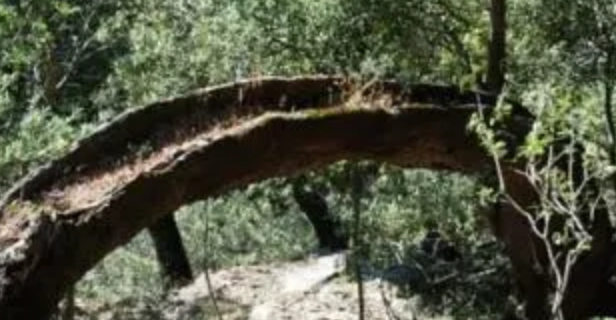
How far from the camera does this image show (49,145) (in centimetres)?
1025

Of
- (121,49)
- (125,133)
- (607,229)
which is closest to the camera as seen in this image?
(125,133)

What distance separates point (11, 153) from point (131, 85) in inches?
138

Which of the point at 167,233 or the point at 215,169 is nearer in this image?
the point at 215,169

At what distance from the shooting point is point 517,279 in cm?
1148

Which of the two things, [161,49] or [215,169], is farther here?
[161,49]

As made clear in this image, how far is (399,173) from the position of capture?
13.2 meters

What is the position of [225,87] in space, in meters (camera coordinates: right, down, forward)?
(-0.61, -0.54, 9.24)

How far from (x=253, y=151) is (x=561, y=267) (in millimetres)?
3326

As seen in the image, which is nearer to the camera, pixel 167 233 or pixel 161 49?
pixel 161 49

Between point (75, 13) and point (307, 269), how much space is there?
4.31 meters

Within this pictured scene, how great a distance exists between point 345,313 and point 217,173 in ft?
17.3

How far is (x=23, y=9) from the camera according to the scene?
13876mm

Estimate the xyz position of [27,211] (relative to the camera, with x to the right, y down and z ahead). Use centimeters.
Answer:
(-194, 35, 859)

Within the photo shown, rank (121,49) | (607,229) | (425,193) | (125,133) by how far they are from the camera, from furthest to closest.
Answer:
(121,49)
(425,193)
(607,229)
(125,133)

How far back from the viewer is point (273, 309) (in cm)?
1416

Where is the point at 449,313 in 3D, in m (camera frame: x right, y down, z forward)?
(1.54, 1.67, 13.75)

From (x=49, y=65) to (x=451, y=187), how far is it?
477 centimetres

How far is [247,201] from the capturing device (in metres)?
20.5

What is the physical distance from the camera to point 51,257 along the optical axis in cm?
849

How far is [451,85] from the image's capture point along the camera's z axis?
10612 millimetres

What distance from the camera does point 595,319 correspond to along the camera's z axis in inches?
459

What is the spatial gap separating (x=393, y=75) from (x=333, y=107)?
6.64 feet
